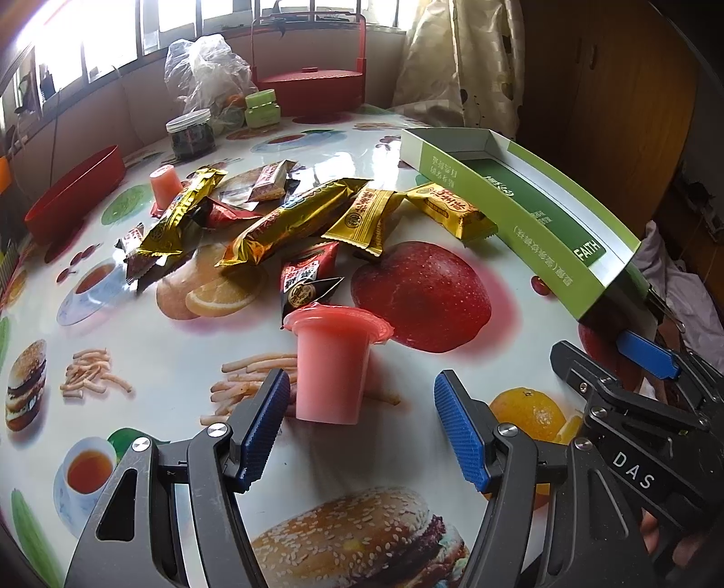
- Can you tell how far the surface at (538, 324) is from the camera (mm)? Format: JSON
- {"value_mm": 152}
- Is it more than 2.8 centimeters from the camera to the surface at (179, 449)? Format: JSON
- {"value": true}
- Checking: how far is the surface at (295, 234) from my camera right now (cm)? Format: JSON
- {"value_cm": 18.0}
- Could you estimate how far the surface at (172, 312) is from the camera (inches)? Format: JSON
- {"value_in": 5.8}
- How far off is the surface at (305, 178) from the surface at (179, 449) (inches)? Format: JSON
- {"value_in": 9.7}
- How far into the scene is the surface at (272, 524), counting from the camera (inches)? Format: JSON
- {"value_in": 3.3}
